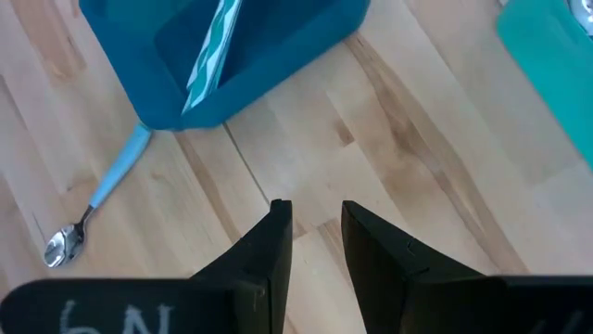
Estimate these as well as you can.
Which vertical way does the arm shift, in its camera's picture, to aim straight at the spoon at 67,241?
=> down
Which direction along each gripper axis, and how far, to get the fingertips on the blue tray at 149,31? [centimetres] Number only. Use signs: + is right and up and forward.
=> -13.7, 7.4, 18.8
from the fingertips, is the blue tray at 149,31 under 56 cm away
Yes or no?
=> yes
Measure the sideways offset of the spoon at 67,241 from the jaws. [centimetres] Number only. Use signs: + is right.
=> -21.7
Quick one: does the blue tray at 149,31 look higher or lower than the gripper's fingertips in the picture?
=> higher
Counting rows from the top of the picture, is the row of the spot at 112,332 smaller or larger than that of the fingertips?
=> larger
